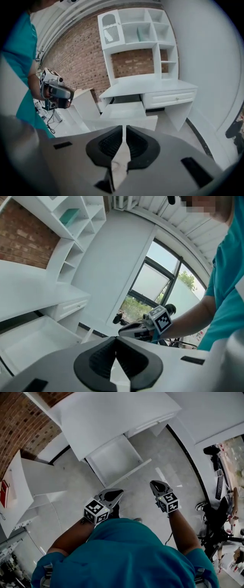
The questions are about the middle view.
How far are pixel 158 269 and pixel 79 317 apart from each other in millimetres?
1856

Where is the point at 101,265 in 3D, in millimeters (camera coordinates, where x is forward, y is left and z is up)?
(1206, 351, 491)

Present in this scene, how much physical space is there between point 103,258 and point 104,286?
489 millimetres

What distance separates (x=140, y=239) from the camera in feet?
4.175

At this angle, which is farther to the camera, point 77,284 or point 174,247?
point 174,247

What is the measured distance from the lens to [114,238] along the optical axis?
47.59 inches

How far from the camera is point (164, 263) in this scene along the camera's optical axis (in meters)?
1.692

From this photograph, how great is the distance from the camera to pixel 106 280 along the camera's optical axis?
123.2cm

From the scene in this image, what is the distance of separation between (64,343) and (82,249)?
1041 mm

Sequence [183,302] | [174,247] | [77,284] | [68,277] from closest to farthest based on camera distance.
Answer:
[68,277]
[77,284]
[174,247]
[183,302]

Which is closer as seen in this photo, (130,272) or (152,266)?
(130,272)

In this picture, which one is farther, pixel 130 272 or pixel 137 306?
pixel 137 306

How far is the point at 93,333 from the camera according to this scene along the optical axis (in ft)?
4.118

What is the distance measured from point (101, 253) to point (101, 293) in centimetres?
70.0

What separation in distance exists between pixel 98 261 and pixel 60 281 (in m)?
0.707

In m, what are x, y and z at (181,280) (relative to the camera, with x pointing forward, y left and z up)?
(1.738, -1.625, 0.398)

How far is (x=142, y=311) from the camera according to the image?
171.5 centimetres

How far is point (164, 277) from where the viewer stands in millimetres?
1740

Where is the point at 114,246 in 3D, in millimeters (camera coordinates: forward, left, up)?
(1216, 125, 861)

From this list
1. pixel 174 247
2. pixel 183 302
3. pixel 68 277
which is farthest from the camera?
pixel 183 302

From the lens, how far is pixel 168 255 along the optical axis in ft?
5.563

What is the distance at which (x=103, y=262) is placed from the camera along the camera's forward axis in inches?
47.51

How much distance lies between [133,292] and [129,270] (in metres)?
0.512
